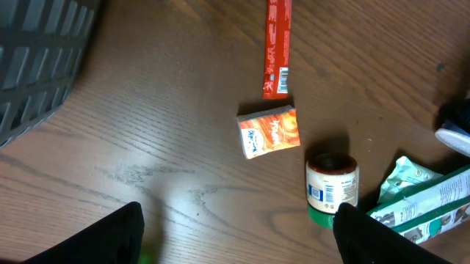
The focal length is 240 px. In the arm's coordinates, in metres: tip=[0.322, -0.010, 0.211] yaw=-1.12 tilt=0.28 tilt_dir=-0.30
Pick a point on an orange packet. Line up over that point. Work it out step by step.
Orange packet: at (268, 127)
Going straight down, the gripper lands at: (202, 115)
Gap right in the image ≈ 0.078 m
Gap up in the image ≈ -0.012 m
Image right, in the arm's axes = (cos(yaw), sin(yaw)) = (cos(-1.12), sin(-1.12)) = (0.436, -0.900)
Image up, in the arm's axes = (-sin(yaw), cos(yaw)) = (0.900, 0.436)
Move = gap right * image right + gap up * image up = 0.078 * (0.436, -0.900) + (-0.012) * (0.900, 0.436) = (0.023, -0.075) m
Target = tip + move = (0.322, -0.010) + (0.023, -0.075) = (0.345, -0.085) m
Distance to move = sqrt(0.023^2 + (-0.075)^2) = 0.078 m
Lined up to begin with (within 0.02 m)? 0.078 >= 0.02, so no
